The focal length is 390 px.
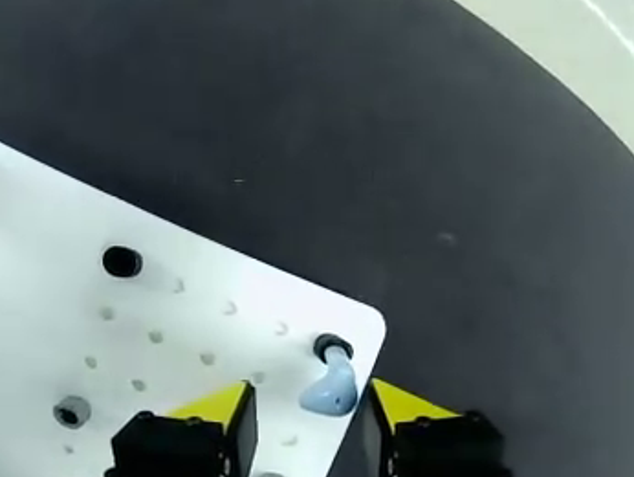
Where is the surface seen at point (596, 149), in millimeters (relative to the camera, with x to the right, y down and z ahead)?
(183, -60, 202)

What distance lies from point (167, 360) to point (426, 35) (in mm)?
191

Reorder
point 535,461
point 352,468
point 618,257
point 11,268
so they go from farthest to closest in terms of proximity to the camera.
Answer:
point 618,257 > point 535,461 > point 352,468 > point 11,268

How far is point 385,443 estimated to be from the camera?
8.5 cm

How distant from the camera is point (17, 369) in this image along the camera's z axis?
111 mm

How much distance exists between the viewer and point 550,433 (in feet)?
0.55

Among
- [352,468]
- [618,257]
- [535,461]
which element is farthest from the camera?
[618,257]

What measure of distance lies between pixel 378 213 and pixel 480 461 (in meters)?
0.10

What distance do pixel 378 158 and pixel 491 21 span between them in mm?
137

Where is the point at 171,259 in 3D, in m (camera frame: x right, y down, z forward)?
(-0.052, 0.007, 0.132)

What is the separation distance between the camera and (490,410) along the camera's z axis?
160 millimetres

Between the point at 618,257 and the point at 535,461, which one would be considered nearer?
the point at 535,461

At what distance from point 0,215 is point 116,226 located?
0.176ft

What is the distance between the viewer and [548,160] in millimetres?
187

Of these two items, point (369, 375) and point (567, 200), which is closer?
point (369, 375)

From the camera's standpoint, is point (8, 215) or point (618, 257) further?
point (618, 257)

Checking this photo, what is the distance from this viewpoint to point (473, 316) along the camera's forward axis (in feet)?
0.53

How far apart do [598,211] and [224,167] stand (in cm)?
21.6

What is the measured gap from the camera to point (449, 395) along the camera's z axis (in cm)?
15.5

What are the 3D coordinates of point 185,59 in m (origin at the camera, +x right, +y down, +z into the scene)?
(-0.055, -0.075, 0.144)

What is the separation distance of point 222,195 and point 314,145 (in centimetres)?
4.2

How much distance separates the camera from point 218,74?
14.7cm

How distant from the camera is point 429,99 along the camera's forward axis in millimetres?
170
